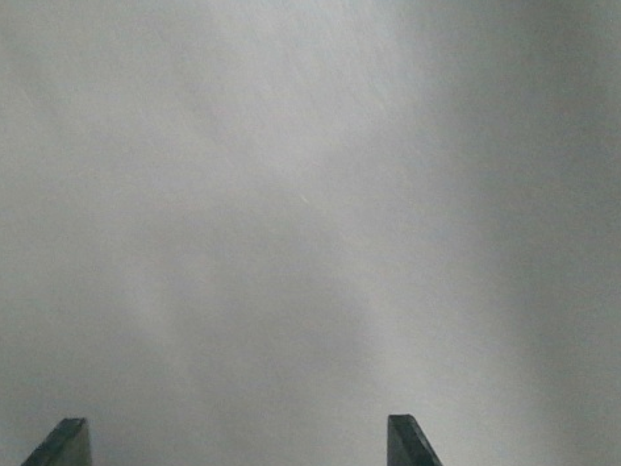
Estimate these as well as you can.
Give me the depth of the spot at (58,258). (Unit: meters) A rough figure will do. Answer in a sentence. The spot at (58,258) appears at a camera distance of 0.34 meters.
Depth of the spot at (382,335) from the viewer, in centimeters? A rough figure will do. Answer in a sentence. The spot at (382,335) lies at roughly 35 centimeters from the camera.
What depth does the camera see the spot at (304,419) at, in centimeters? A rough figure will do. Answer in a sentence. Looking through the camera, the spot at (304,419) is about 36 centimeters away.
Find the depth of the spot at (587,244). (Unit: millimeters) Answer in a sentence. The range from the camera to the spot at (587,244) is 337 millimeters.
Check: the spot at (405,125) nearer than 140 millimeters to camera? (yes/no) No
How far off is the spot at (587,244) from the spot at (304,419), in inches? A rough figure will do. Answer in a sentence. Measured in 3D, the distance from the spot at (304,419) to the spot at (587,244) is 9 inches.
